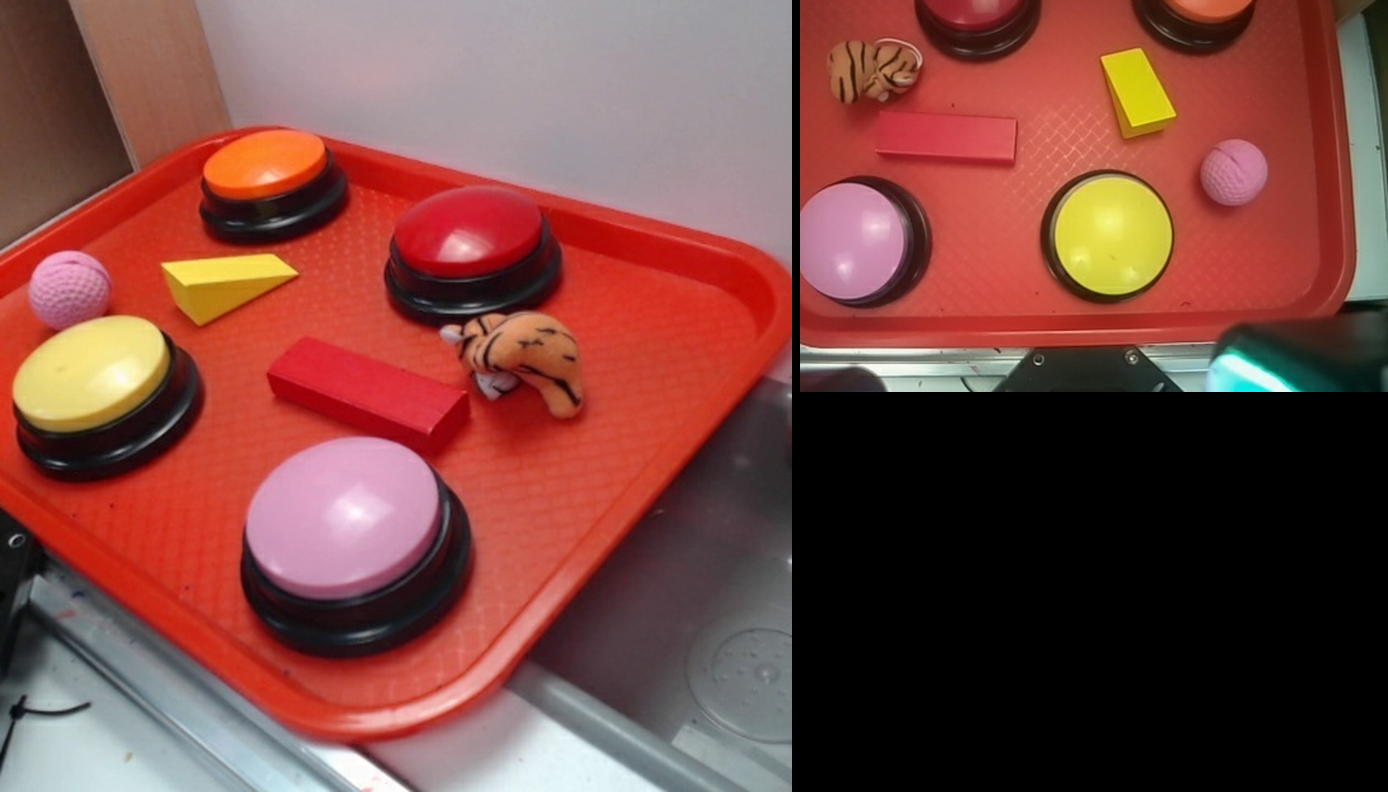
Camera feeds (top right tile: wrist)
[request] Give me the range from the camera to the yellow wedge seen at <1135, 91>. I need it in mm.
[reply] Around 275 mm.
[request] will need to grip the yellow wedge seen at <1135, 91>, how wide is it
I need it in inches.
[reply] Around 1.3 in across.
